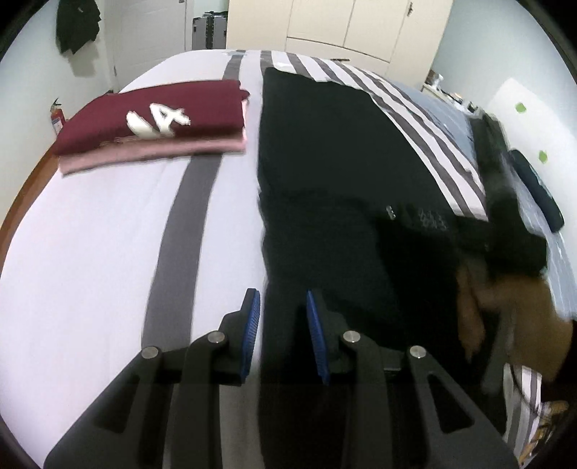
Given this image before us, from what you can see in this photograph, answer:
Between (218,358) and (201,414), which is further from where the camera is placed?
(218,358)

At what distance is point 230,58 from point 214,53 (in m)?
0.14

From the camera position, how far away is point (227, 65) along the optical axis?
549 mm

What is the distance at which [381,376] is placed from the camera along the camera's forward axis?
55 millimetres

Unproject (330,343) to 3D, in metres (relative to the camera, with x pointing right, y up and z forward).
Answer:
(0.018, -0.041, 0.077)

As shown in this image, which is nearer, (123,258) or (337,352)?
(337,352)

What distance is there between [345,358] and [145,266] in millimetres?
170

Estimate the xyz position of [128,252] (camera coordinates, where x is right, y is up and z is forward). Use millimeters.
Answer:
(-142, -14, 166)

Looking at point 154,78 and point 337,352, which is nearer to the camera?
point 337,352

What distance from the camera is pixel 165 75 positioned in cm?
48.0

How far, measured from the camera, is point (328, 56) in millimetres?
1169

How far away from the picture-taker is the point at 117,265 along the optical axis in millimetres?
158

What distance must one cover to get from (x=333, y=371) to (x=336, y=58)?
5.779ft

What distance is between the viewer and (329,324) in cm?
8.8

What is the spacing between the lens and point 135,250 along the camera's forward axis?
0.17m

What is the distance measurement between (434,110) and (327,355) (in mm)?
1032

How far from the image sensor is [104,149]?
0.20m
